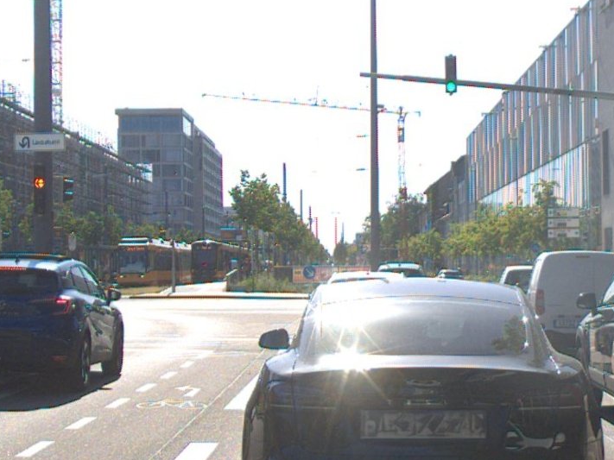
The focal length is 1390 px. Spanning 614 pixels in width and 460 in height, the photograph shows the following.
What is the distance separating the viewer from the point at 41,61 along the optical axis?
106 feet

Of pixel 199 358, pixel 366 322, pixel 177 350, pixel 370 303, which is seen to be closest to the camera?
pixel 366 322

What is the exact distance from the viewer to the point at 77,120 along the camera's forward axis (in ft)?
107

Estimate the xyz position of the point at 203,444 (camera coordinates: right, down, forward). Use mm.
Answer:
(-898, 1779, 12173)

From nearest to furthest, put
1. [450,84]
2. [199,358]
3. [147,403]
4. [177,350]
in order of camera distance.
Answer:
[147,403] → [199,358] → [177,350] → [450,84]

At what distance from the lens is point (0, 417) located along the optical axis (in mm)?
14366

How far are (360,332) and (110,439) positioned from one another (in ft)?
20.5

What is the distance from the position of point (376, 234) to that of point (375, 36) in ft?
30.0

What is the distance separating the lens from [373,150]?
67924mm

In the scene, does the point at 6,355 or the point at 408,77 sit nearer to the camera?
the point at 6,355

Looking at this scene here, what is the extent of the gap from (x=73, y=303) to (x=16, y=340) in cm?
83

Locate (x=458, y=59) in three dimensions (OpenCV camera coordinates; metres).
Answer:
(3.49, -3.71, 31.86)

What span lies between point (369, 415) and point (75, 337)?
1044 cm

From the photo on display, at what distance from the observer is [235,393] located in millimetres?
17058

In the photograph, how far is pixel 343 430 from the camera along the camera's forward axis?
673cm

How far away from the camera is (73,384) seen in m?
16.8

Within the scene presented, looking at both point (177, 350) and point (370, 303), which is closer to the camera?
point (370, 303)

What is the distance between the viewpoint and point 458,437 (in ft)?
22.2

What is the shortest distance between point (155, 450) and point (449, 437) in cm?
530

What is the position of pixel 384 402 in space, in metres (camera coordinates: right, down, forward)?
(0.37, 0.79, 6.62)

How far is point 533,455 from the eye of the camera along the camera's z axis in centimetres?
674

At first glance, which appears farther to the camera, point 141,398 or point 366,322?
point 141,398

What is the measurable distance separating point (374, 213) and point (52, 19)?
119 ft
